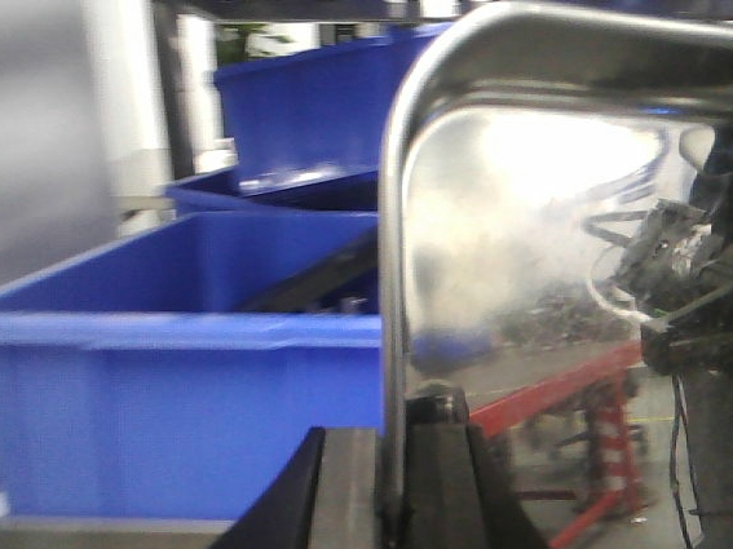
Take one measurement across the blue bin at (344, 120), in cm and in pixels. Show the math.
True span ≈ 17.1 cm
Edges: (328, 46), (356, 173)
Apparent span = √((356 − 328)² + (173 − 46)²) = 130 px
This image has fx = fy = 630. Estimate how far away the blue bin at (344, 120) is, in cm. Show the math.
Depth = focal length × true span / apparent span = 630 × 17.1 / 130 = 82.9 cm
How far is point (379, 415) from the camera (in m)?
0.443
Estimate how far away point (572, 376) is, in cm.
19.4
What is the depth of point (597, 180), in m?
0.183
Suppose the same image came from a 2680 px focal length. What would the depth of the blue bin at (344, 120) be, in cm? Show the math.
Depth = focal length × true span / apparent span = 2680 × 17.1 / 130 = 352.5 cm
